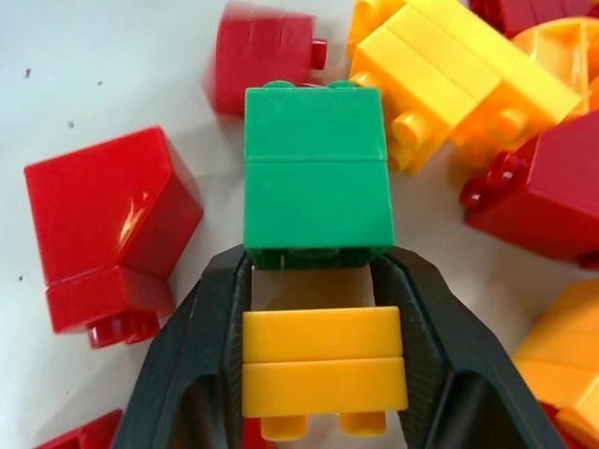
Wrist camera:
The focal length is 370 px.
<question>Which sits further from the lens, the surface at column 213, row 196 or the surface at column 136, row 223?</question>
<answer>The surface at column 213, row 196</answer>
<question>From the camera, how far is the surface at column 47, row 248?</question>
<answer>Approx. 0.079 metres</answer>
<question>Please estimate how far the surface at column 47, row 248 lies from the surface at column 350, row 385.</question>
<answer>Approx. 0.070 metres</answer>
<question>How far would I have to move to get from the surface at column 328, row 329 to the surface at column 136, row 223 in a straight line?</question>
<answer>Approx. 0.047 metres</answer>
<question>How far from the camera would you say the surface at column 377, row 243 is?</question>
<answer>Approx. 0.074 metres</answer>
